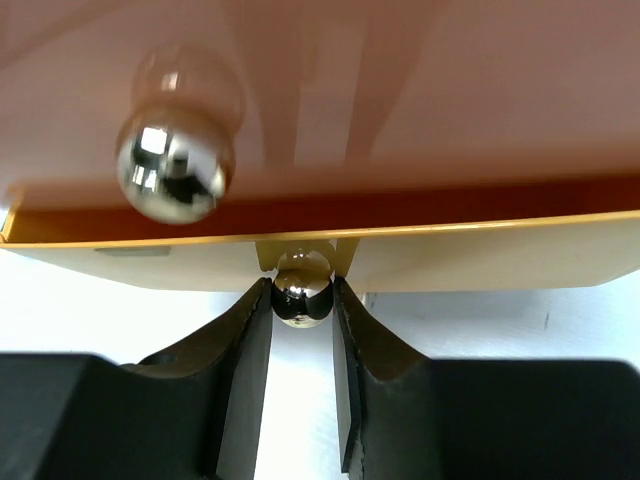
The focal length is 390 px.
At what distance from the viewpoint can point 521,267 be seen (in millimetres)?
141

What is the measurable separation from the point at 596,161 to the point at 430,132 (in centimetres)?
4.9

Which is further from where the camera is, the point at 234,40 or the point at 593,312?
the point at 593,312

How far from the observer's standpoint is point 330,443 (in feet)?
0.819

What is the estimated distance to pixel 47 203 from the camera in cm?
13.0

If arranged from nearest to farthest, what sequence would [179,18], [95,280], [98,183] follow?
[179,18] → [98,183] → [95,280]

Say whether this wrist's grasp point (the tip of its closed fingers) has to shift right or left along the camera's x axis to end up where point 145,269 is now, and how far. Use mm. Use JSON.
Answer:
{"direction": "left", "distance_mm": 63}

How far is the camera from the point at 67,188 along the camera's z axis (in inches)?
4.62

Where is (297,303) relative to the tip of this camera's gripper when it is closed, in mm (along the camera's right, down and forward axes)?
(-1, 2, -20)

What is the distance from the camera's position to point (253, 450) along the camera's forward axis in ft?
0.330

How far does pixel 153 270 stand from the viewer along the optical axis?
156 millimetres

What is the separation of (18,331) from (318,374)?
0.298m

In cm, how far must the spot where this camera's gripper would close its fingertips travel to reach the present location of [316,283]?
1.9

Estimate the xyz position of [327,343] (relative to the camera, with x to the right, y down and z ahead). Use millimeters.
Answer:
(5, 67, 268)

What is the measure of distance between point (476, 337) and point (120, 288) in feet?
0.941

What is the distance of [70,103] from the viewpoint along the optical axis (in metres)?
0.079

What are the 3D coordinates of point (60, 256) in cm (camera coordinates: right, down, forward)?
(-9.3, 0.4, 13.9)

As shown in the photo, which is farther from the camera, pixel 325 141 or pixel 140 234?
pixel 140 234

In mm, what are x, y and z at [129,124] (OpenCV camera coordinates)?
(-37, -24, 76)

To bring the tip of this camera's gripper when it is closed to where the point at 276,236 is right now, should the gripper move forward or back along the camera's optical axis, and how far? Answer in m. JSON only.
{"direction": "back", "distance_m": 0.030}

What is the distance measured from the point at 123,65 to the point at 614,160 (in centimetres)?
11.4

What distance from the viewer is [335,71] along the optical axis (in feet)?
0.221

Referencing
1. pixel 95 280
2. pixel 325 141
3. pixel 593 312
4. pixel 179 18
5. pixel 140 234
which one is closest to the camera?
pixel 179 18

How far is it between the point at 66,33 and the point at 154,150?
0.072 ft

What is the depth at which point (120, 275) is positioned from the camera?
0.166 meters

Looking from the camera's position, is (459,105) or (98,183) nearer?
(459,105)

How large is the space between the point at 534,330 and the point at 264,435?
0.610 feet
